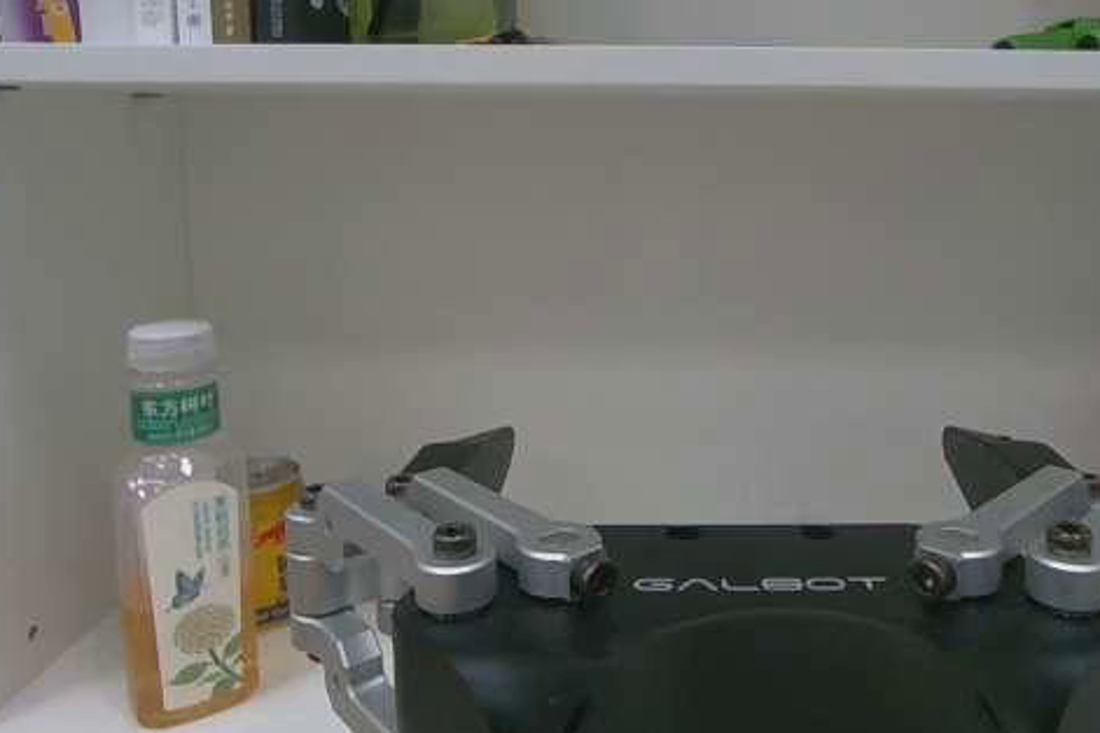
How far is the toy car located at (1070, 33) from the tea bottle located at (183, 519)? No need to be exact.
Approx. 533 mm.

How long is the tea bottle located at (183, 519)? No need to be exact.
Approx. 207 mm.

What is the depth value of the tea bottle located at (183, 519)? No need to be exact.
Approx. 463 mm.

